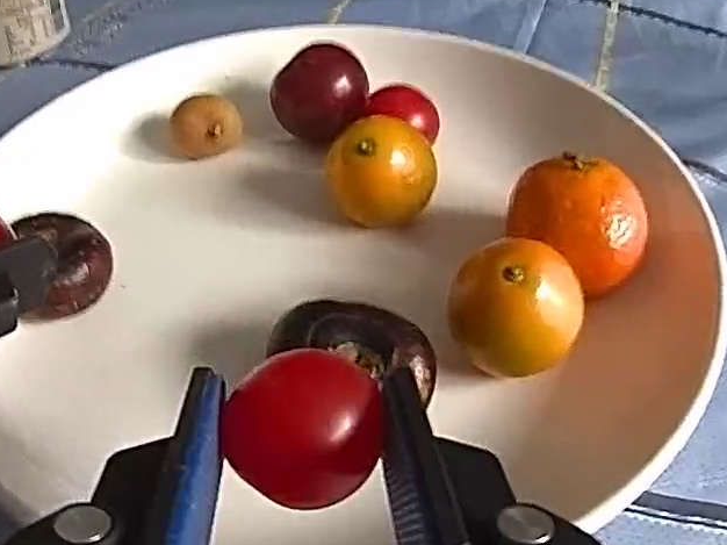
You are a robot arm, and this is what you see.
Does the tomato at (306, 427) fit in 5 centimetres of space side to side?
Yes
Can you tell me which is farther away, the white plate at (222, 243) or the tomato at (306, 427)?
The white plate
